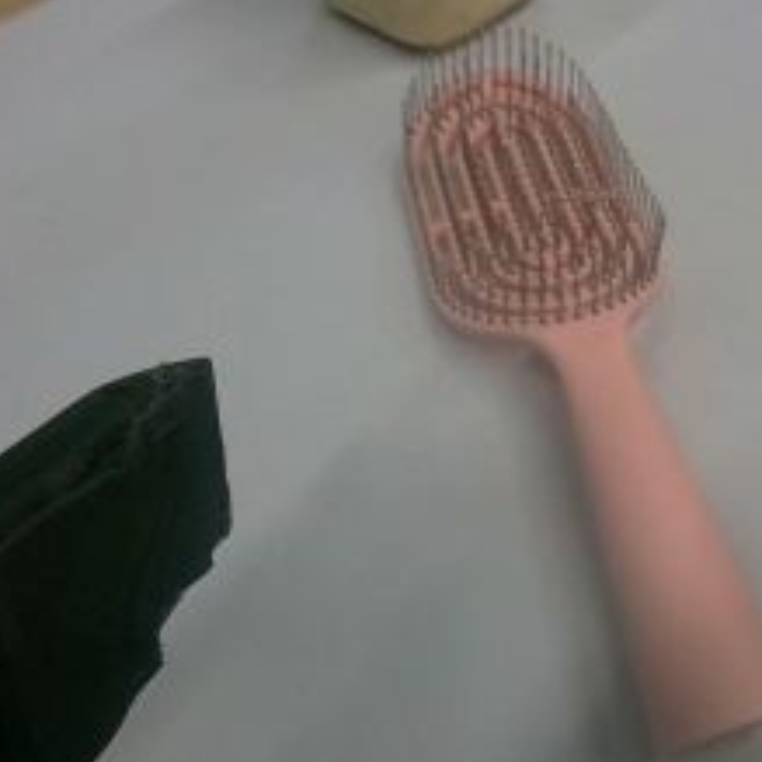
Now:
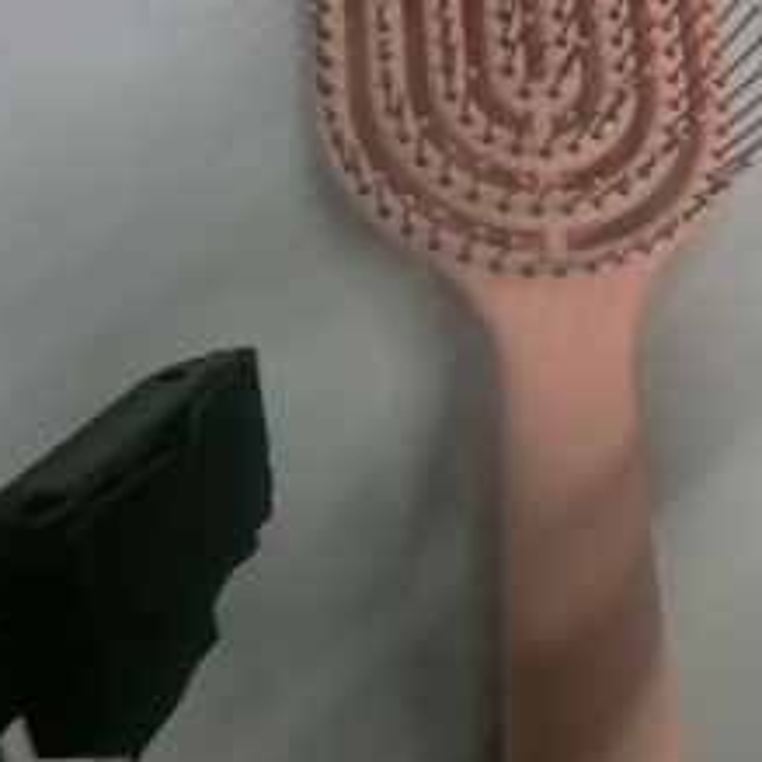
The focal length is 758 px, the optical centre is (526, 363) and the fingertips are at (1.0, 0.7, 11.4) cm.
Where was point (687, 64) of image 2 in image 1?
[615, 212]
